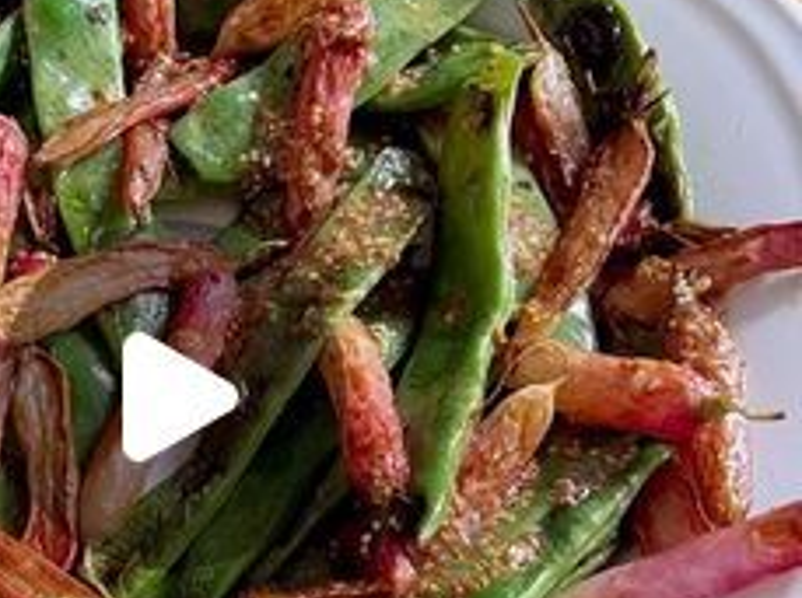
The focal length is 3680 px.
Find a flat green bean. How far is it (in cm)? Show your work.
Pixel: (464, 285)
Edges: (425, 533), (499, 47)
Apparent size = √((499 − 425)² + (533 − 47)²) = 492 px
Actual size ≈ 10.5 cm
Depth = focal length × actual size / apparent size = 3680 × 10.5 / 492 = 78.5 cm
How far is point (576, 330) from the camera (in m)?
0.796
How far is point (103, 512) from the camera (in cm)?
78.7
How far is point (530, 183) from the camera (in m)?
0.812
